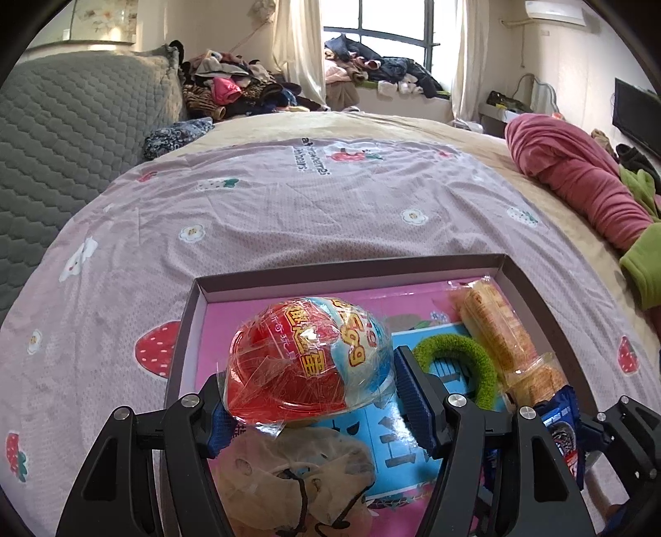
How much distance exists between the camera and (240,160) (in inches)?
17.74

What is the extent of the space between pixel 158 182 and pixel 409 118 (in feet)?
4.076

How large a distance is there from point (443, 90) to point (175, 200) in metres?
2.970

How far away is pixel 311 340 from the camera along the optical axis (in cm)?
8.1

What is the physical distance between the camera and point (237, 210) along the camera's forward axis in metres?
0.303

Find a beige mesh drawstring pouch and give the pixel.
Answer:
(298, 479)

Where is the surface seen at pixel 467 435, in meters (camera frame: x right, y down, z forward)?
(0.041, 0.044, 0.056)

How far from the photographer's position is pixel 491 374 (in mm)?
141

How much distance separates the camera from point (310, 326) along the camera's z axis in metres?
0.083

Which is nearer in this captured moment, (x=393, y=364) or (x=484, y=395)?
(x=393, y=364)

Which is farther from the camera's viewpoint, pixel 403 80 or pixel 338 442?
pixel 403 80

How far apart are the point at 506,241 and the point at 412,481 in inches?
11.68

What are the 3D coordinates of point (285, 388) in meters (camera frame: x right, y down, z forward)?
(-0.013, 0.033, 0.075)

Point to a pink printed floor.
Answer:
(275,297)

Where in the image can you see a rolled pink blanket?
(578, 178)

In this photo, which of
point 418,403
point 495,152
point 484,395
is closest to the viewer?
point 418,403

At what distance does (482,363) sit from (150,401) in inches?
9.49

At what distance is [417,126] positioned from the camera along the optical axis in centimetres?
92.2

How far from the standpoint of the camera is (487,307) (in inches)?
6.72

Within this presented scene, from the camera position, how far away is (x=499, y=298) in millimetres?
178
